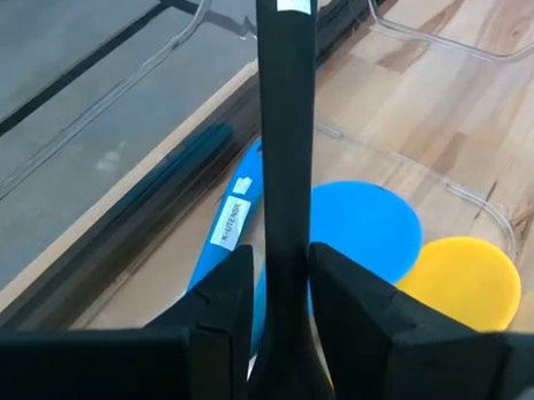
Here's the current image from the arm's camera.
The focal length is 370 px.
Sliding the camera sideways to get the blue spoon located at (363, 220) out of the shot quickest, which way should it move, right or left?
Left.
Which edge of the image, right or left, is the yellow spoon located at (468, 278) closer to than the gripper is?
Right.
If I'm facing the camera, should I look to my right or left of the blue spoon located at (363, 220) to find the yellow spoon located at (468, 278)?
Left.
